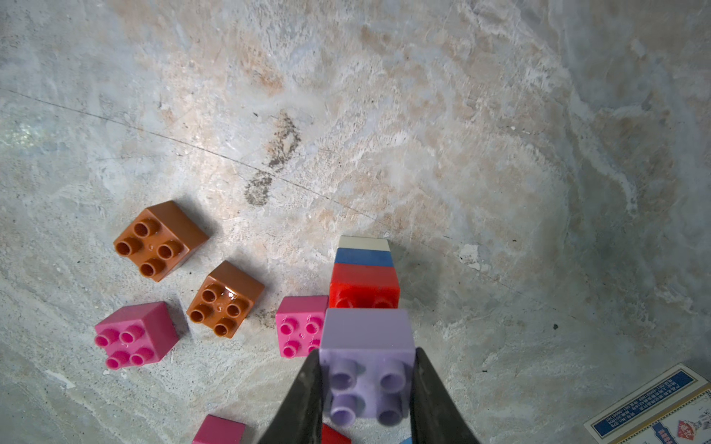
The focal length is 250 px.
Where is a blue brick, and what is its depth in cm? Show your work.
Position in the image: (354, 256)
Opposite edges: (336, 255), (391, 259)
Apparent size = sqrt((391 - 336)^2 + (259 - 255)^2) = 55 px
True size ≈ 3.1 cm
Depth = focal length * true size / apparent size = 250 * 3.1 / 55 = 14.1 cm
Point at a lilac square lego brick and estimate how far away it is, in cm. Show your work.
Position in the image: (366, 353)
Opposite edges: (321, 367), (412, 368)
Apparent size = sqrt((412 - 321)^2 + (368 - 367)^2) = 91 px
True size ≈ 3.1 cm
Depth = focal length * true size / apparent size = 250 * 3.1 / 91 = 8.5 cm
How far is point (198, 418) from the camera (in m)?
0.204
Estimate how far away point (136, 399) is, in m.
0.197
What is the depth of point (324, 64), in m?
0.137
